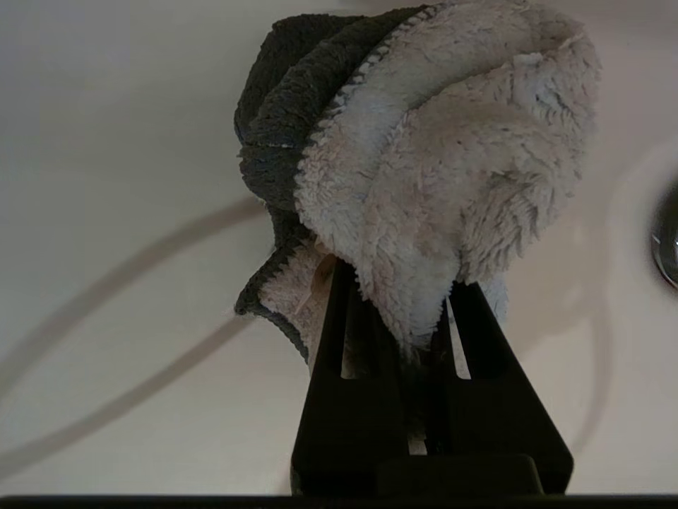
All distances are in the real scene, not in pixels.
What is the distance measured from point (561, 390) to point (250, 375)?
150mm

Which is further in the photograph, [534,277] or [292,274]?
[534,277]

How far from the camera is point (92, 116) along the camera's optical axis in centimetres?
14.7

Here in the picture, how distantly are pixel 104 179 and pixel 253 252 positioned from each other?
2.24 inches

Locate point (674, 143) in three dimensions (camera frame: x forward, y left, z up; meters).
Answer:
(0.200, -0.151, 0.050)

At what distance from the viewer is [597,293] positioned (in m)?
0.216

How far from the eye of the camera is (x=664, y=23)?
18.8 centimetres

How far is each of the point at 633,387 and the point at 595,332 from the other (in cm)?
3.8

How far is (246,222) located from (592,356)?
177 millimetres

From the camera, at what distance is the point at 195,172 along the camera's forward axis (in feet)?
0.547

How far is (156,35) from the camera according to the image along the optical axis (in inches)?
5.97

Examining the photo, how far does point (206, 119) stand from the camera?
0.543 feet

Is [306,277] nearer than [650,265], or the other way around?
[306,277]

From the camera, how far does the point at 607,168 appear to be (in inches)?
8.04

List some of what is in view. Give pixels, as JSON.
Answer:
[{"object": "towel", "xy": [441, 155]}]

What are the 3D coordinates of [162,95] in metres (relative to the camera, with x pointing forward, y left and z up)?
(0.157, 0.059, 0.053)

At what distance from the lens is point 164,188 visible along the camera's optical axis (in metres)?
0.163

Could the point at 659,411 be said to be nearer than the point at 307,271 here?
No
